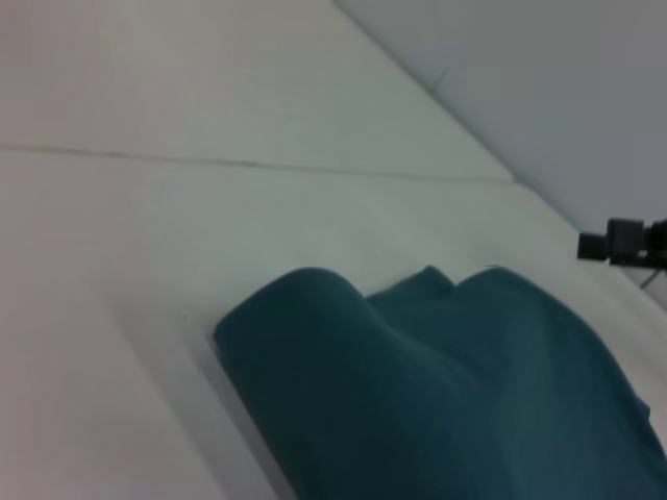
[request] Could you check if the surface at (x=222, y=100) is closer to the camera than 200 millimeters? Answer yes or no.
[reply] No
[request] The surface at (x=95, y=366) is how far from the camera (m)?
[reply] 0.252 meters
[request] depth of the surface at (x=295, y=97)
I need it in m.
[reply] 0.600 meters
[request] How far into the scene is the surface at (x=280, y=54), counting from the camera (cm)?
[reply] 66.9 centimeters
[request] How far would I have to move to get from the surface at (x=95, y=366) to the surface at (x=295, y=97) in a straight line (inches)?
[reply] 15.8 inches
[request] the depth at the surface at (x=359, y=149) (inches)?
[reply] 23.1 inches
